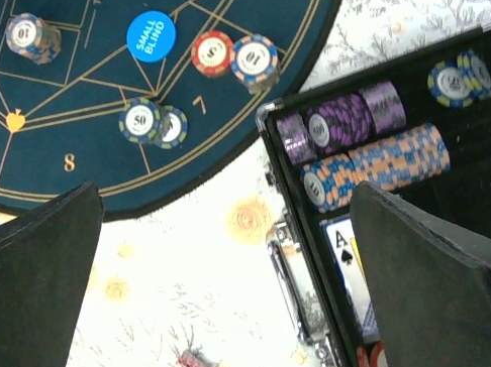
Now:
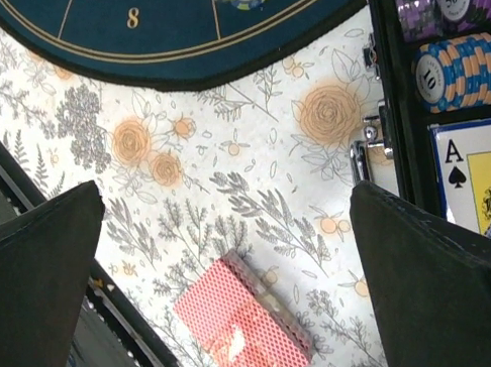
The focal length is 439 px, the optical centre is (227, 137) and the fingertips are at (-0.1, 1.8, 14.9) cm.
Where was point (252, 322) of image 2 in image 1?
out of view
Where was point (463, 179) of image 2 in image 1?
[350, 257]
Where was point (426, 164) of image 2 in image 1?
[324, 251]
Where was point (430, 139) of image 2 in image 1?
[323, 232]
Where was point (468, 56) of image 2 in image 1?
[335, 172]
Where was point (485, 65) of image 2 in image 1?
[347, 177]
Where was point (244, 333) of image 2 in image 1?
out of view
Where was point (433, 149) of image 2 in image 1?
[327, 239]
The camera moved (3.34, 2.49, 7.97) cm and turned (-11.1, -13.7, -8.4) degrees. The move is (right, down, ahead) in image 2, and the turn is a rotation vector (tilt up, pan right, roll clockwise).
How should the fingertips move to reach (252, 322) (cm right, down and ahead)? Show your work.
Match in image 1: out of view, so can't triangulate
Depth by eye: about 30.8 cm
Right of the camera = (x - centre x) * depth / focal length = (252 - 227) * 30.8 / 439 = 1.8 cm
Down from the camera = (y - centre y) * depth / focal length = (322 - 137) * 30.8 / 439 = 13.0 cm
Offset = (right, down, depth) - fingertips = (1.8, 13.0, 30.8) - (-0.1, 1.8, 14.9) = (1.9, 11.2, 15.9) cm
Between the fingers? no
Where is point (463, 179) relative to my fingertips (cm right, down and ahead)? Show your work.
Match in image 1: (350, 257)
Lens distortion: small
Without the rotation = (350, 257) rotated by (11.1, 13.7, 8.4) degrees = (451, 202)
Shift in y = 202 - 179 = 23 px
Pixels from centre = 202 - 137 = 65 px
Depth = (focal length * move down - pixels from centre * move ahead) / shift = (439 * 2.49 - 65 * 7.97) / 23 = (1093.11 - 518.05) / 23 = 575.06 / 23 = 25.0 cm
Right of the camera: about 13.6 cm
Down from the camera: about 2.5 cm
Offset = (right, down, depth) - fingertips = (13.6, 2.5, 25.0) - (-0.1, 1.8, 14.9) = (13.7, 0.7, 10.1) cm
Between the fingers? no
